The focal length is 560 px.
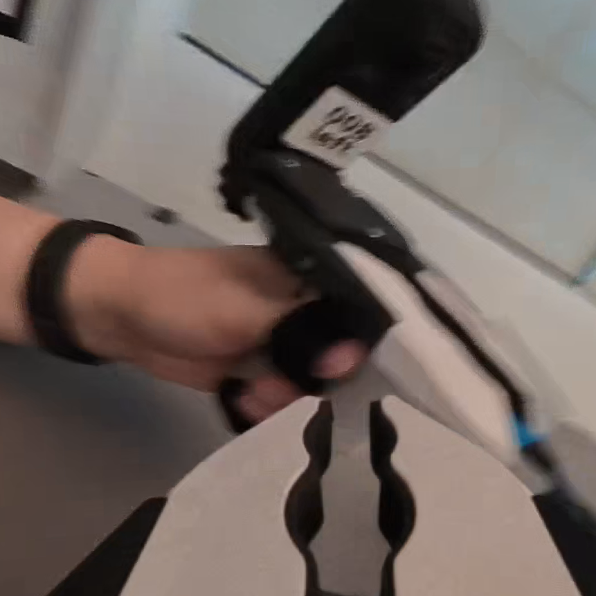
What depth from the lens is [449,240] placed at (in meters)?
2.951

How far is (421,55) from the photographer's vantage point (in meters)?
0.225

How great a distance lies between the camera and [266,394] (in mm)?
233

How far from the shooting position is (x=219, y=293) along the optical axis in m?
0.233

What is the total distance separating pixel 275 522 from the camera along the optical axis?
0.085 metres

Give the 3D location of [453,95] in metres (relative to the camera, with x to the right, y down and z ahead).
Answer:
(0.742, -0.884, 2.819)

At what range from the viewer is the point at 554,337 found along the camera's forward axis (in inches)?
121.29

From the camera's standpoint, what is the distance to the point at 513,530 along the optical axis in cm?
7.8

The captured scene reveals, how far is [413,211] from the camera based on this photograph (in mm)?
2916

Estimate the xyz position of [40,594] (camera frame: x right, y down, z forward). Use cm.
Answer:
(-10.3, 12.0, 21.4)

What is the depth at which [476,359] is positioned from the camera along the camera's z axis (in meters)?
0.199

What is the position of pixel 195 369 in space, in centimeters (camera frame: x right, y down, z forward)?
(-4.6, 3.5, 26.1)
